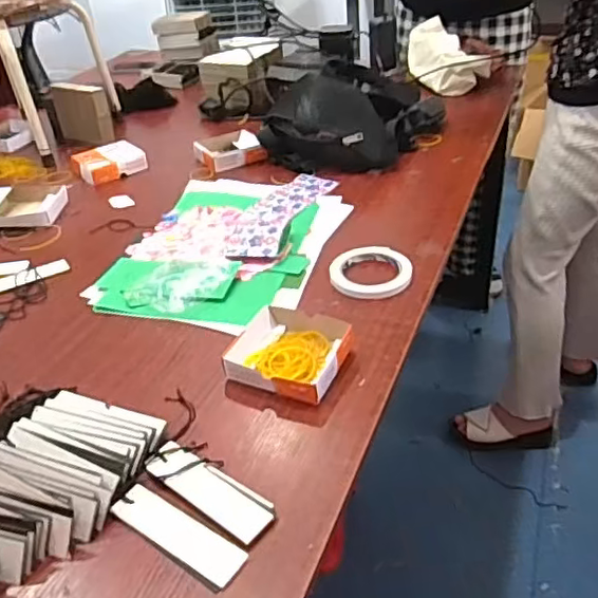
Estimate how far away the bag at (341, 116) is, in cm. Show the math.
Opposite edges: (266, 116), (444, 116)
Real size ≈ 34.8 cm
Size in pixels = 444 - 266 = 178 px
Focal length ≈ 620 px
Depth = focal length · real size / size in pixels = 620 · 34.8 / 178 = 121.2 cm
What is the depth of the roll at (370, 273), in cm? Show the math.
Opposite edges: (328, 273), (413, 273)
Real size ≈ 11.2 cm
Size in pixels = 413 - 328 = 85 px
Depth = focal length · real size / size in pixels = 620 · 11.2 / 85 = 81.7 cm
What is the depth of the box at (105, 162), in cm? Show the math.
Opposite edges: (77, 173), (145, 152)
Real size ≈ 13.4 cm
Size in pixels = √((145 - 77)² + (173 - 152)²) = 71 px
Depth = focal length · real size / size in pixels = 620 · 13.4 / 71 = 117.0 cm
